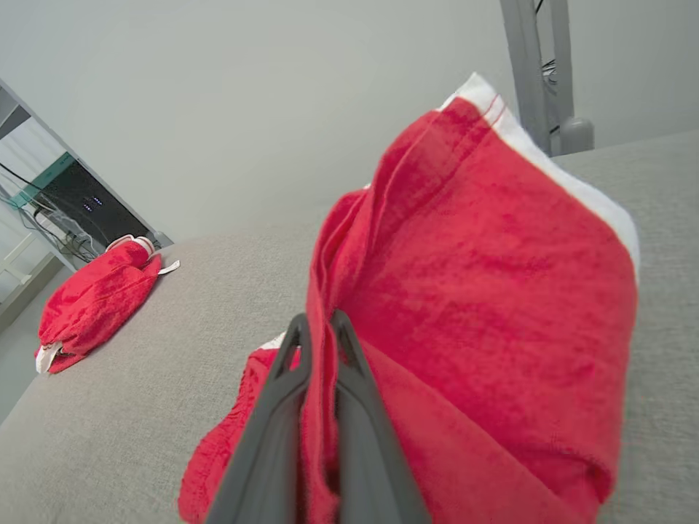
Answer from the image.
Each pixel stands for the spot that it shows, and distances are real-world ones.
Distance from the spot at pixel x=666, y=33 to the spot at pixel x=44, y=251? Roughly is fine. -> 103 inches
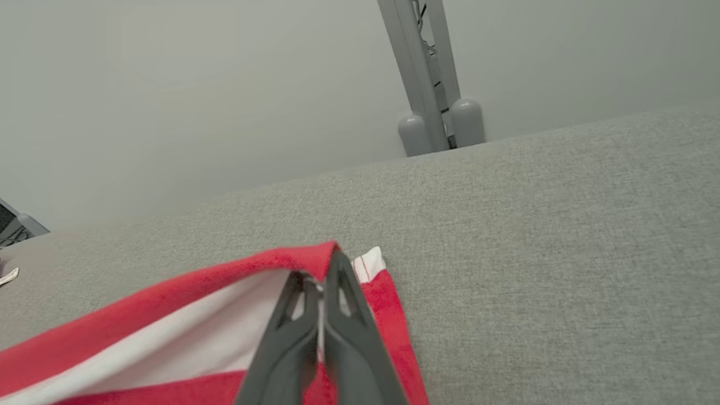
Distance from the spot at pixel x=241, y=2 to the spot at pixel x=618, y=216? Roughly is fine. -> 19 inches
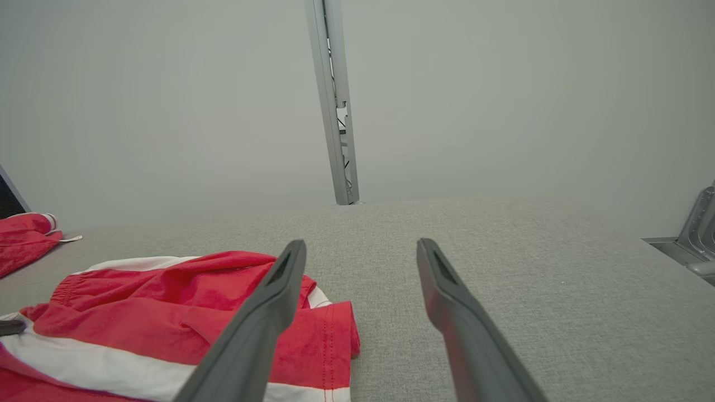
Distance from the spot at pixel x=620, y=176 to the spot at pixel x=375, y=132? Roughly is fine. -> 26 inches
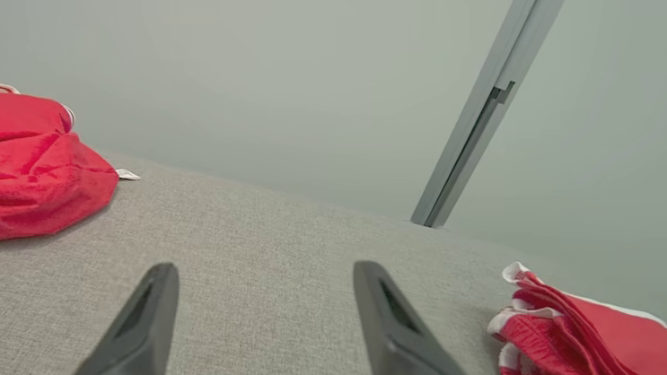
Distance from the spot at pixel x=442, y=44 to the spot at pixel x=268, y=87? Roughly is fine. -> 10 inches
